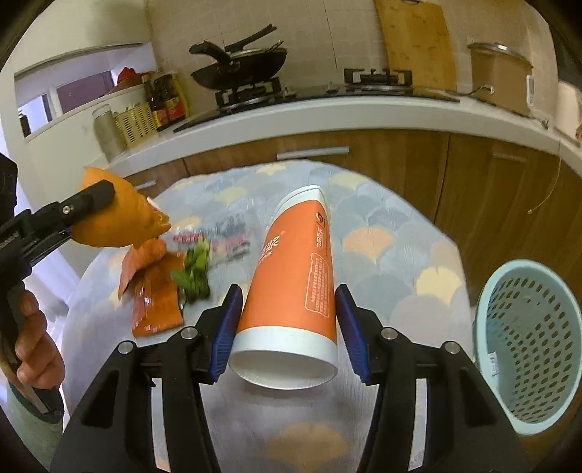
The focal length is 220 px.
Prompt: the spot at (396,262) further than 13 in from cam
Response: no

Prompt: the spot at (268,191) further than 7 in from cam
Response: yes

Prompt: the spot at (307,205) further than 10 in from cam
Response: no

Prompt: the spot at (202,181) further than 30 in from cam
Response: no

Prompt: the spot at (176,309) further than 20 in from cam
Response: no

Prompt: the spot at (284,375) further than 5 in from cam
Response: no

